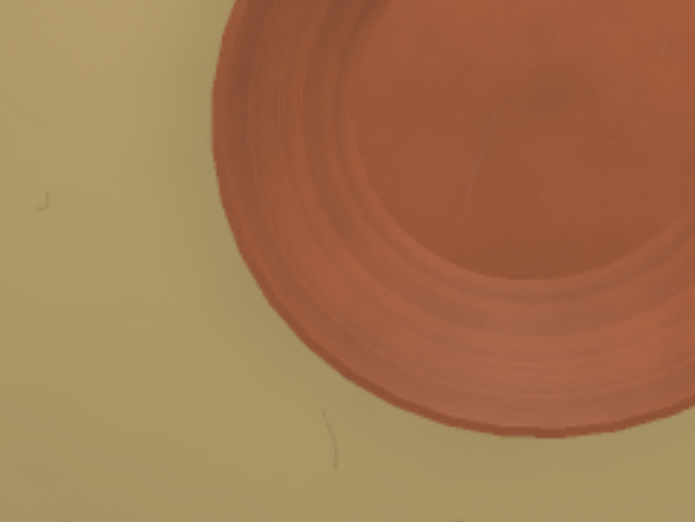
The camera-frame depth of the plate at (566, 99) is 36 cm.
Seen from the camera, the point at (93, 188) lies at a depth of 36 cm.
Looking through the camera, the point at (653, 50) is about 35 cm away.
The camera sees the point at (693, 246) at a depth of 37 cm.
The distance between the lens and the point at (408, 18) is 35 cm.
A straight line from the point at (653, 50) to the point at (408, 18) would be 6 cm long.
